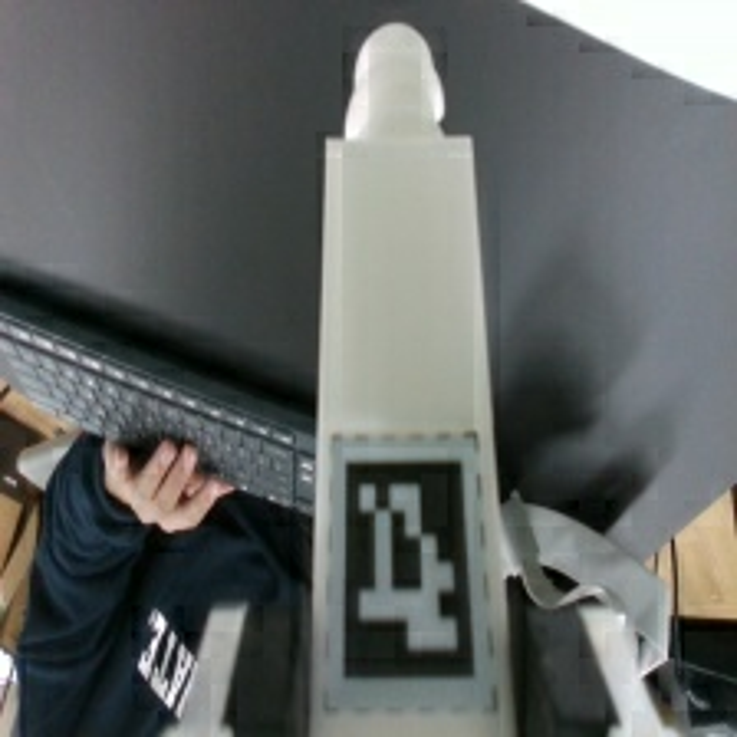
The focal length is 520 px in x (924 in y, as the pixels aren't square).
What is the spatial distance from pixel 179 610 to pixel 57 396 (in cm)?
43.7

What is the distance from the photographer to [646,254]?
30.9 centimetres

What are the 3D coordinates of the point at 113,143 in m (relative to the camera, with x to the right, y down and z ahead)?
(-0.171, -0.081, 0.343)

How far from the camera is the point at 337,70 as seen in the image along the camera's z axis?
0.918 feet

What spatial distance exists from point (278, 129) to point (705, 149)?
231 mm

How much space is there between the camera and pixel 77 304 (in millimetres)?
461

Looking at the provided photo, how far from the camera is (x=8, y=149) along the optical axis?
0.365 metres

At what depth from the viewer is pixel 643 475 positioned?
0.438 metres

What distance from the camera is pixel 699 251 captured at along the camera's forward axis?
30.1cm

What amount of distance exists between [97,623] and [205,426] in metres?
0.462

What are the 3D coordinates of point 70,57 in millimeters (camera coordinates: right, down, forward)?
(-181, -102, 311)

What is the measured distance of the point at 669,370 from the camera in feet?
1.184

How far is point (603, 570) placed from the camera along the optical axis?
460 mm

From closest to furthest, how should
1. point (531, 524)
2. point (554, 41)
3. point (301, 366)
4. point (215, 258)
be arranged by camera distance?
1. point (554, 41)
2. point (215, 258)
3. point (301, 366)
4. point (531, 524)

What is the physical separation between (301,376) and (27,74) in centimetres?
22.8

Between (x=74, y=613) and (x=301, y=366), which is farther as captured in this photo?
(x=74, y=613)

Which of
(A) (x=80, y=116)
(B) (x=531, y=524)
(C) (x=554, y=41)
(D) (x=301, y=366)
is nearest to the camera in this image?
(C) (x=554, y=41)

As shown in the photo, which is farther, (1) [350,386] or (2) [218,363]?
(2) [218,363]

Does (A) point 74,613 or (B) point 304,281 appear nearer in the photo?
(B) point 304,281

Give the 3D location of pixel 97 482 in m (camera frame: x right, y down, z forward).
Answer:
(-0.346, 0.084, 0.653)

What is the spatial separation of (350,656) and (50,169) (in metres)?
0.387

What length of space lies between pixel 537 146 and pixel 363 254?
0.224 m

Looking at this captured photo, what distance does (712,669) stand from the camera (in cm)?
67.8
